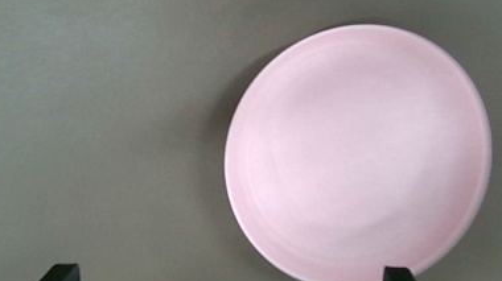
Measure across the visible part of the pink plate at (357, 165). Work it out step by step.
True size: about 19.9 cm
Edge pixels: (226, 157), (490, 157)
Apparent size = 490 - 226 = 264 px
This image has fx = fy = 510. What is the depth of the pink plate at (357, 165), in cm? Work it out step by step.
Distance from the camera = focal length * true size / apparent size = 510 * 19.9 / 264 = 38.4 cm
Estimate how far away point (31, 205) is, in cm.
37.7
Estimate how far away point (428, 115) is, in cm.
39.8
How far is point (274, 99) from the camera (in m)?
0.383
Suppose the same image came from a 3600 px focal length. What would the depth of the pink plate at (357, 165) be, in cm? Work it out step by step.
Distance from the camera = focal length * true size / apparent size = 3600 * 19.9 / 264 = 271.4 cm
